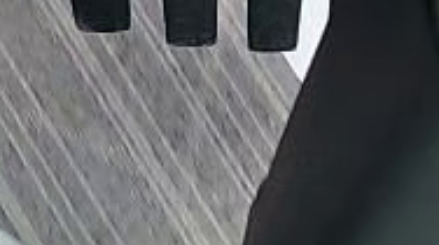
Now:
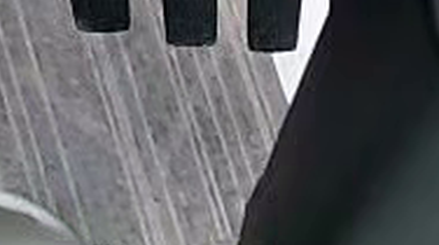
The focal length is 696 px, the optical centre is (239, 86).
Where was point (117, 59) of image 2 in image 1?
[118, 78]
